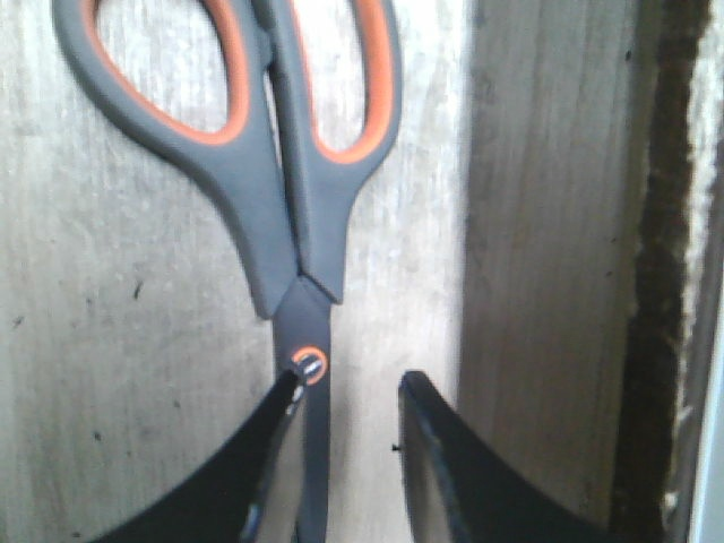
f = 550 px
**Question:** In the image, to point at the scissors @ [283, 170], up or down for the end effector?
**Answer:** up

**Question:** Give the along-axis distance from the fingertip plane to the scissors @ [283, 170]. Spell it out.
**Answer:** two inches

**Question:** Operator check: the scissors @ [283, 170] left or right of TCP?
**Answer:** left

